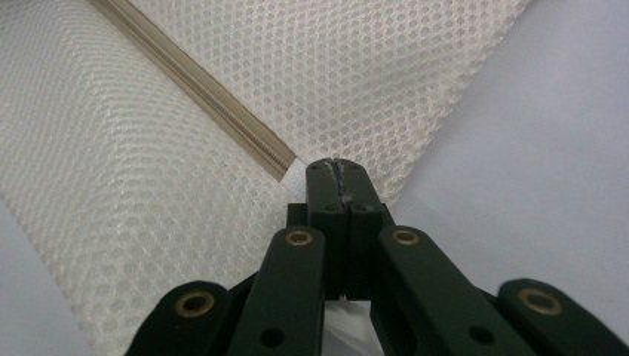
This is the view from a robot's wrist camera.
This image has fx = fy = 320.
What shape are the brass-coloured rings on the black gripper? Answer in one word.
Round

How far apart, point to point, are the spot seen at <201, 92> and the spot at pixel <174, 101> in inches?
0.4 in.

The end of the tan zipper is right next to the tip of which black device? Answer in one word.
Gripper

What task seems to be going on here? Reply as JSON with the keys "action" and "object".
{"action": "grasping the end of the zipper", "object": "white mesh bag"}

